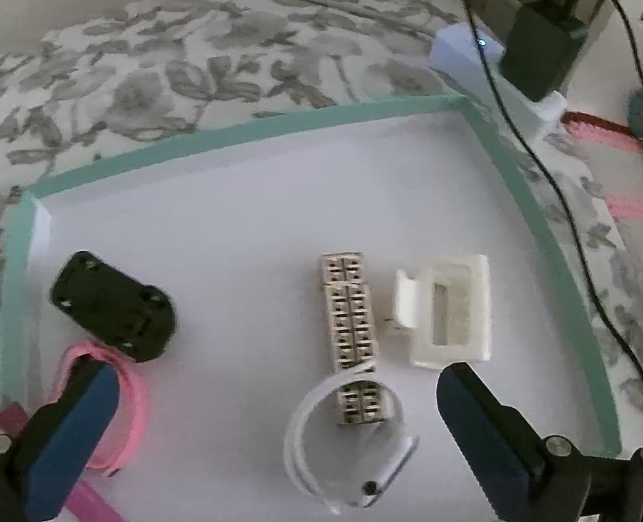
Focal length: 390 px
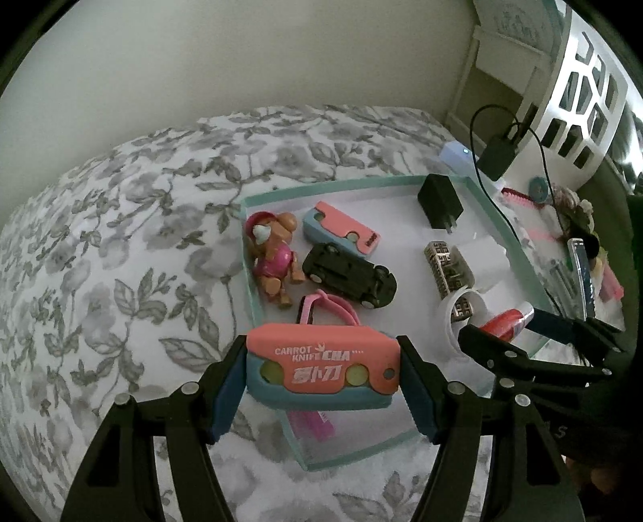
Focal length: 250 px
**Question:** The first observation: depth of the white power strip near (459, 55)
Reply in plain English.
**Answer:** The depth of the white power strip near (459, 55) is 25.2 cm.

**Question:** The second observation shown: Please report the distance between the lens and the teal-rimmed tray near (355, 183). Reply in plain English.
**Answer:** The z-distance from the camera to the teal-rimmed tray near (355, 183) is 24.2 cm.

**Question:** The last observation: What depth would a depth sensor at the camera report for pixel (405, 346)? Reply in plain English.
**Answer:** Pixel (405, 346) has a depth from the camera of 10.0 cm.

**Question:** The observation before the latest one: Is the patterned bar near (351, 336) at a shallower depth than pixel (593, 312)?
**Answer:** yes

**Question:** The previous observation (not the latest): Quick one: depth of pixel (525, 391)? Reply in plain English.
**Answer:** From where the picture was taken, pixel (525, 391) is about 17.0 cm away.

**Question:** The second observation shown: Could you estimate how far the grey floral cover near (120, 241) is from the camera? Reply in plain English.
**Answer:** From the look of it, the grey floral cover near (120, 241) is 22.0 cm from the camera.

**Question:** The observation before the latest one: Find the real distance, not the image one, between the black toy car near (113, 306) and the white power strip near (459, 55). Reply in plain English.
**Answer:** The actual distance between the black toy car near (113, 306) and the white power strip near (459, 55) is close to 28.7 cm.

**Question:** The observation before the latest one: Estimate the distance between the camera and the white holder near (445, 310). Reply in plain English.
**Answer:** The range from the camera to the white holder near (445, 310) is 16.5 cm.

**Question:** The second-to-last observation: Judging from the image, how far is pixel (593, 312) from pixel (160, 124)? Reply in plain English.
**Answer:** Between pixel (593, 312) and pixel (160, 124), the distance is 31.2 cm.

